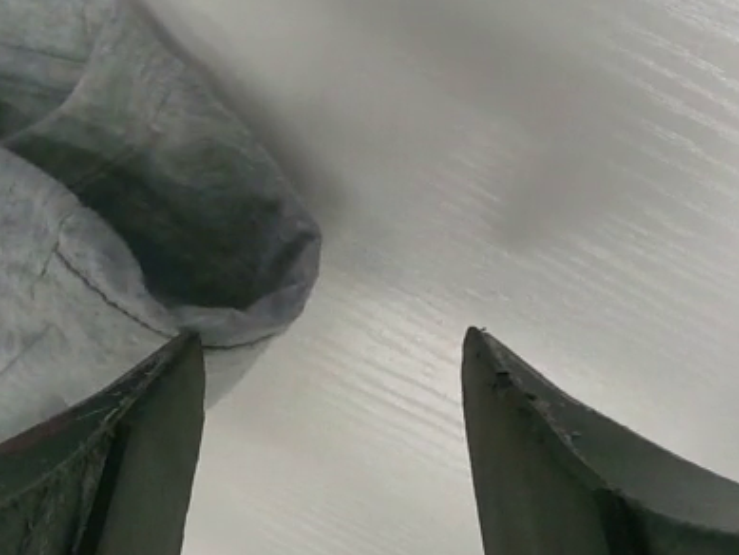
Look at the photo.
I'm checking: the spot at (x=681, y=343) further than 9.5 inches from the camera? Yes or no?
no
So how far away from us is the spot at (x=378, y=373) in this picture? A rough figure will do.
approximately 7 inches
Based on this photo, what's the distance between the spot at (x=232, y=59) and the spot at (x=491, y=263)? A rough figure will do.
approximately 3 inches
